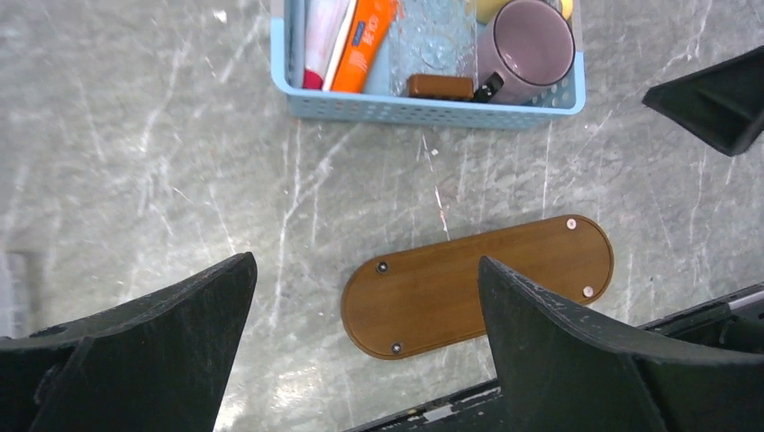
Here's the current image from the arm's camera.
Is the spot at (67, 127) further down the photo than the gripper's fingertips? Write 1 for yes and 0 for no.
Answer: 0.
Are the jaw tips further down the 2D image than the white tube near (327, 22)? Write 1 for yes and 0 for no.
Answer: 1.
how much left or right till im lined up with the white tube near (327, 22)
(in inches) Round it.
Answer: Measured left/right from the fingertips, the white tube near (327, 22) sits 2 in to the left.
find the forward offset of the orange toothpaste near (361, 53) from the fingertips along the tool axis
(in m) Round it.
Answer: Along the tool axis, the orange toothpaste near (361, 53) sits beyond the tool tip by 0.29 m.
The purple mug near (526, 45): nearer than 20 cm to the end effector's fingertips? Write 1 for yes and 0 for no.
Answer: 0
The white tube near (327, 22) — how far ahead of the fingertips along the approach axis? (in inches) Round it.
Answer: In the gripper's forward direction, the gap from the tips to the white tube near (327, 22) measures 13 in.
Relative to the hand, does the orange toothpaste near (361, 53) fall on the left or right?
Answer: For alignment with the orange toothpaste near (361, 53), the direction of travel is left.
